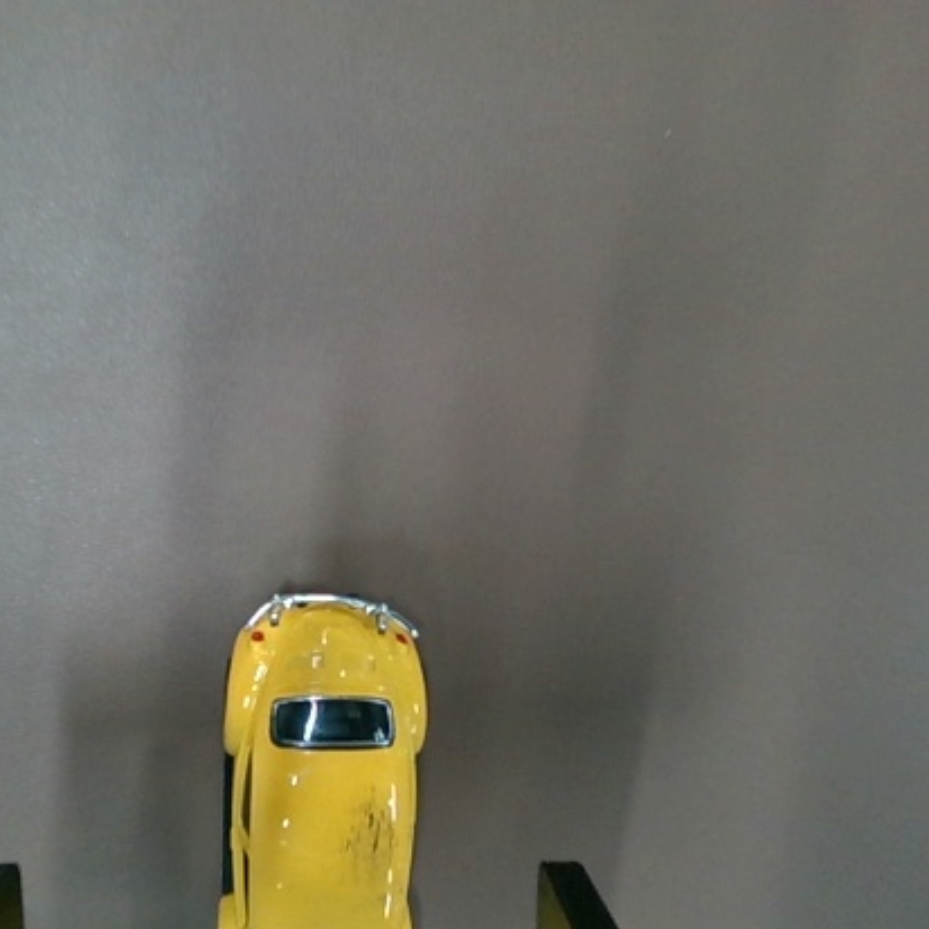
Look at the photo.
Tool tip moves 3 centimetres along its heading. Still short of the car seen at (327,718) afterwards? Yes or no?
No
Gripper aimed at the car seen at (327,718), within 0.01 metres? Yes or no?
No
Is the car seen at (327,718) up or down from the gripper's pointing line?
Up
